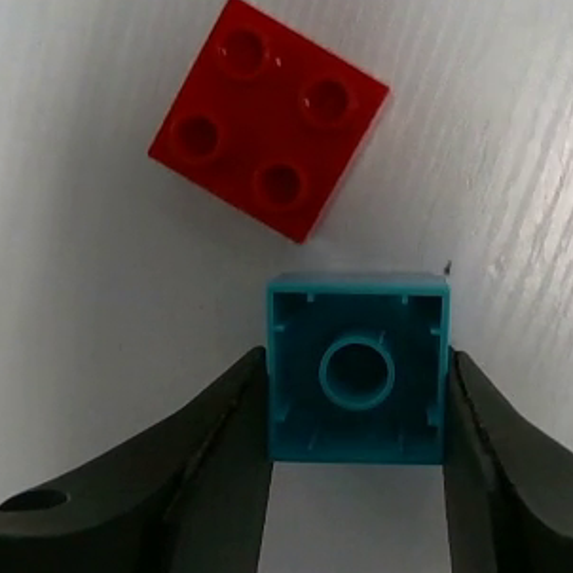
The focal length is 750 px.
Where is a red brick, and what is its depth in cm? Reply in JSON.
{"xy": [268, 118], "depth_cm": 12.5}
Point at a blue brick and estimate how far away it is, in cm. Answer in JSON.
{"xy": [357, 374], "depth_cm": 13.1}
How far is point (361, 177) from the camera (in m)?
0.15
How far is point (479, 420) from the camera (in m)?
0.11
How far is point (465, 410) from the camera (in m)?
0.11
